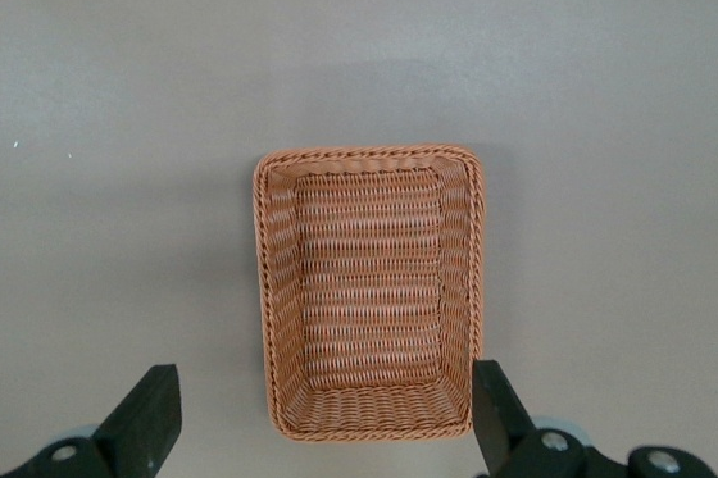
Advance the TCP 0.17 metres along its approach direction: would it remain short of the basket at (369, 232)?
Yes

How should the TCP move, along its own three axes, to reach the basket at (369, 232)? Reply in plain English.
In the end effector's own frame, reaching the basket at (369, 232) takes a move of 0.03 metres right, 0.04 metres down and 0.42 metres forward.

